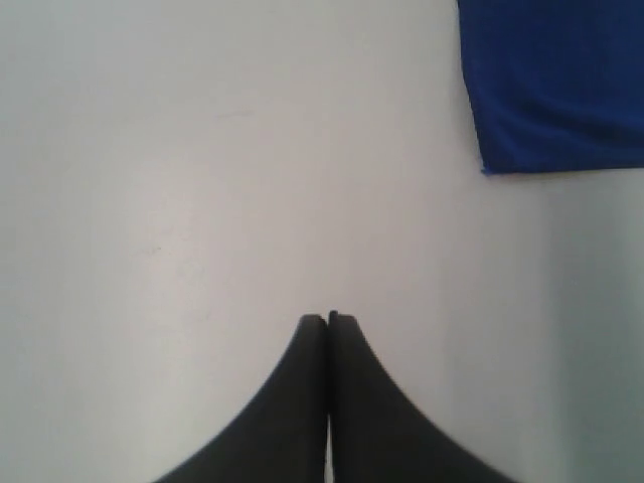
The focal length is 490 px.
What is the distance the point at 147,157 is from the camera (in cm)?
32.0

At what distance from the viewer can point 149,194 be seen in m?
0.316

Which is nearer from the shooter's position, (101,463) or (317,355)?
(317,355)

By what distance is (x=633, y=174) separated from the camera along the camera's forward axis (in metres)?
0.307

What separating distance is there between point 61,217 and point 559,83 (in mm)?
319

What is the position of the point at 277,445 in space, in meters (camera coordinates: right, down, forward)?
(-0.006, 0.030, 0.067)

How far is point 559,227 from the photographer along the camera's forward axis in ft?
0.999

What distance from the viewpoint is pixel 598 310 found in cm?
29.4

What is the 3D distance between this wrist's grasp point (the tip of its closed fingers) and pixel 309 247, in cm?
18.7

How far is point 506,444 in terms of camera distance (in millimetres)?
281

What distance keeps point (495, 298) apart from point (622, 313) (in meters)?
0.073

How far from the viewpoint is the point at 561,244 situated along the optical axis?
303 millimetres

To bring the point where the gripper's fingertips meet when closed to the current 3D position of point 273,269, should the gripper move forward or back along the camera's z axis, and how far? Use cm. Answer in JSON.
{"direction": "forward", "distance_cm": 18.5}

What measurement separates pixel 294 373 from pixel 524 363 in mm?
243

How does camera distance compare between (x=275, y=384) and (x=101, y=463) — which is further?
(x=101, y=463)

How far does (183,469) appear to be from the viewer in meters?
0.062

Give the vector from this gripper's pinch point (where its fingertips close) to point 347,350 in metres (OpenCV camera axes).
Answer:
(0.004, -0.006, -0.024)

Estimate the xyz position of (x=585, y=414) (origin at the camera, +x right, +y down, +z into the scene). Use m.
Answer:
(0.150, 0.110, 0.283)

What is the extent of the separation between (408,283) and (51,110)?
0.255 m

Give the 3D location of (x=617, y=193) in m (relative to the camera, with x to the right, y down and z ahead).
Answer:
(0.181, -0.016, 0.306)

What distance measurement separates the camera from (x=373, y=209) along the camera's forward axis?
31.0 cm

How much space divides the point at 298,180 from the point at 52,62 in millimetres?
183

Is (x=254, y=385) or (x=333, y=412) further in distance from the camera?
(x=254, y=385)

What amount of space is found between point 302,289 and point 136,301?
10.1 cm

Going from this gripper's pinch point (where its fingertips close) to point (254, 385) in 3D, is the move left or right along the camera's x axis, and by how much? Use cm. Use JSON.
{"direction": "left", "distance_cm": 4.1}
